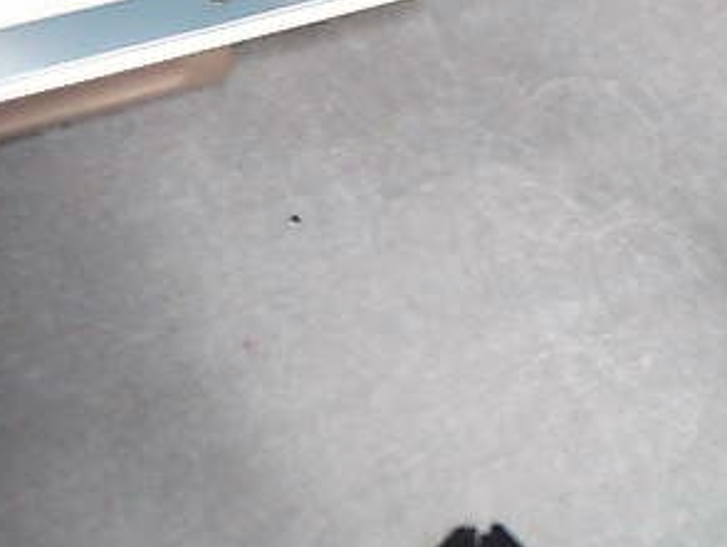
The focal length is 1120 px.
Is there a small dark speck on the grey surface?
Yes, there is a small dark speck on the grey surface.

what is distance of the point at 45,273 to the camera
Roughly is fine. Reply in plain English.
Somewhere near 36 cm.

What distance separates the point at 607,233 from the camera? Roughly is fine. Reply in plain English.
The depth is 41 cm.

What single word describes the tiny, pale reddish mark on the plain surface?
Spot

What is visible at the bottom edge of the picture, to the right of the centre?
It is the black tip of what appears to be the robot's gripper.

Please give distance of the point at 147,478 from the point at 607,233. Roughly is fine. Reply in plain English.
That's roughly 18 cm.

